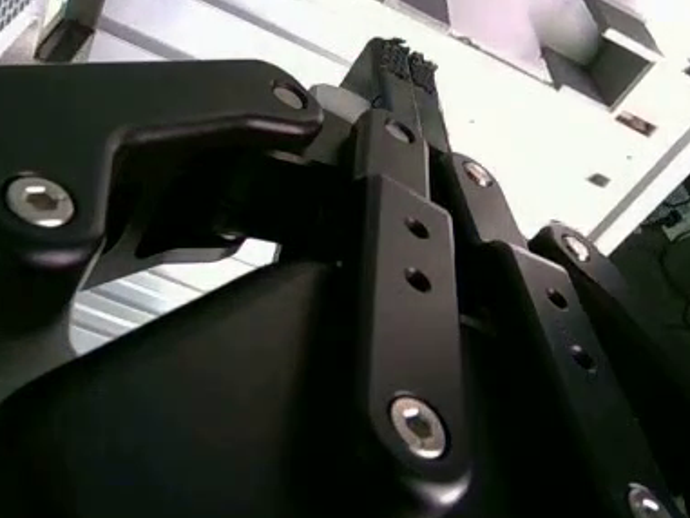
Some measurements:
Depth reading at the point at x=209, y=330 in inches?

3.1 in

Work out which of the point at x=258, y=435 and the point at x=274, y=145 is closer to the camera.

the point at x=258, y=435

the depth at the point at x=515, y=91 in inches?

15.2 in

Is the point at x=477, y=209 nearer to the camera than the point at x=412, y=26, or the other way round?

the point at x=477, y=209

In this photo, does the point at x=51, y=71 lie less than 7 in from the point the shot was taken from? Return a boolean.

true

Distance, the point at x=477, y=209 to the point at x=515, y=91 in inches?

11.0 in

